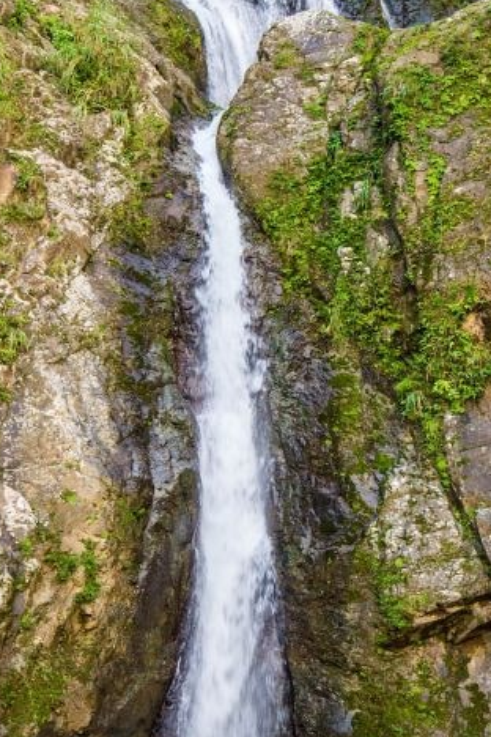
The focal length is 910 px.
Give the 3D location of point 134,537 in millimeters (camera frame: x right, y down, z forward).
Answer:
(-1040, 1540, 8803)

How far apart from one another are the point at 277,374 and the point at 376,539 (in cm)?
210

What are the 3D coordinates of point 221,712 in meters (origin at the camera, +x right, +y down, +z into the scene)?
(-0.23, 3.15, 9.03)

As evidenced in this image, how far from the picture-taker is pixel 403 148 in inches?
381

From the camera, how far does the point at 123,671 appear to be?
8.63m

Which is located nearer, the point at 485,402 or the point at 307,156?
the point at 485,402

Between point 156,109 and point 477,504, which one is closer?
point 477,504

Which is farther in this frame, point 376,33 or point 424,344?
point 376,33

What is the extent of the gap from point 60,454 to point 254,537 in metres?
2.19

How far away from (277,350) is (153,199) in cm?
230

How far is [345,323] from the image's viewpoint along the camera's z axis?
31.7 ft

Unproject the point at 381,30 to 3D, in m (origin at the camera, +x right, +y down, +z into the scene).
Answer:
(1.80, -4.46, 11.55)

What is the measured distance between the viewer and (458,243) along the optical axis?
9049mm

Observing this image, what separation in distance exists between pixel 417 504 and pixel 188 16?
915 cm

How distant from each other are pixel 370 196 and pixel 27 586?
208 inches

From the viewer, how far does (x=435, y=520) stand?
8.59 m

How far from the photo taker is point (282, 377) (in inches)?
389

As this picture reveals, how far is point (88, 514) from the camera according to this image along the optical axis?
27.9 ft

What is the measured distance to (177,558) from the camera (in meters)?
9.13

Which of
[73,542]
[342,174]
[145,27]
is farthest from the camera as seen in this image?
[145,27]

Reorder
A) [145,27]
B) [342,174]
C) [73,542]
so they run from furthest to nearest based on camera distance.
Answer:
[145,27]
[342,174]
[73,542]

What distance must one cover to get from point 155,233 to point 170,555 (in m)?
3.50

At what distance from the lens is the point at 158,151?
10.8 metres
